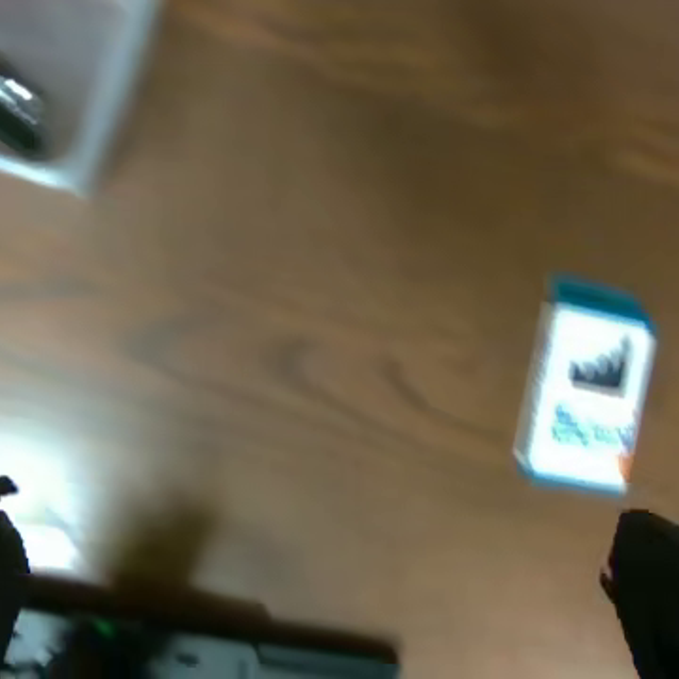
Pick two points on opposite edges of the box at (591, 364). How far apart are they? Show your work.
Actual size ≈ 15.0 cm
Endpoints: (567, 483), (607, 289)
Size in the image = √((607 − 567)² + (483 − 289)²) = 198 px
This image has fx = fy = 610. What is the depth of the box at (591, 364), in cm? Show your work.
Depth = focal length × actual size ÷ size in the image = 610 × 15.0 ÷ 198 = 46.2 cm
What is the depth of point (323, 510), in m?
0.428
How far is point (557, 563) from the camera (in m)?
0.461
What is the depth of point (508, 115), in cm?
45.0
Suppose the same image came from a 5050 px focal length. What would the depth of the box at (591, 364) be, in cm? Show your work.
Depth = focal length × actual size ÷ size in the image = 5050 × 15.0 ÷ 198 = 382.6 cm
